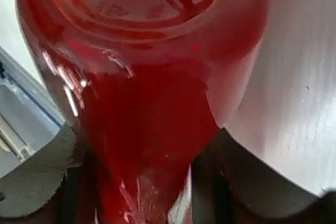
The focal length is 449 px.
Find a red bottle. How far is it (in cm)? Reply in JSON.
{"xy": [148, 2], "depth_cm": 9.1}
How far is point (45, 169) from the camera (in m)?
0.090
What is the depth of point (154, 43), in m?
0.084
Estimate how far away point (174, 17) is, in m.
0.088
